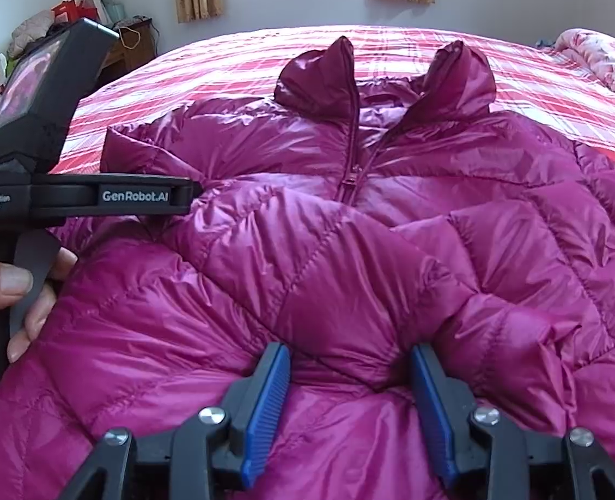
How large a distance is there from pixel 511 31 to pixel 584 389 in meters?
2.100

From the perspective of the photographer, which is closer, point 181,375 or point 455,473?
point 455,473

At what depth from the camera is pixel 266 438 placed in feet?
0.268

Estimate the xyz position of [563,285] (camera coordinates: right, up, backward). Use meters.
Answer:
(0.098, -0.012, -0.100)

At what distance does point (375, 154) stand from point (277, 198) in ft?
0.283

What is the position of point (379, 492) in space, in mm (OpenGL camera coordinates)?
(18, -66, -72)

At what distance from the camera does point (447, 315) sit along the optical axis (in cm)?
10.6

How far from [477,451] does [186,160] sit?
0.797ft

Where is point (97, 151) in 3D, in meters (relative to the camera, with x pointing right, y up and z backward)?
(-0.261, 0.123, -0.341)

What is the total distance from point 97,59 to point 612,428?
24.9cm

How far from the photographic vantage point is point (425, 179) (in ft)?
0.570

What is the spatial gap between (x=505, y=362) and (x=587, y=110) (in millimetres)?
481

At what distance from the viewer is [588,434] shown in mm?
51

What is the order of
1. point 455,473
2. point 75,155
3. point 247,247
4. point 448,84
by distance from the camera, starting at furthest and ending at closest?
point 75,155
point 448,84
point 247,247
point 455,473

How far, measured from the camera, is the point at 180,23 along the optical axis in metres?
1.738

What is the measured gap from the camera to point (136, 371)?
108mm

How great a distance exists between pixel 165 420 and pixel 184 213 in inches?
3.87

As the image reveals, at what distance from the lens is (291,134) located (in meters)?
0.218

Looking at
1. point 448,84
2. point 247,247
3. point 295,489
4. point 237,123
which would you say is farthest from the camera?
point 237,123

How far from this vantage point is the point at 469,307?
10.4 centimetres

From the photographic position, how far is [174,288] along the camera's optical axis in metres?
0.134

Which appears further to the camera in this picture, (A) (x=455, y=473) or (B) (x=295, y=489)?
(B) (x=295, y=489)

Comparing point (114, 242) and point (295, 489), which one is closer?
point (295, 489)
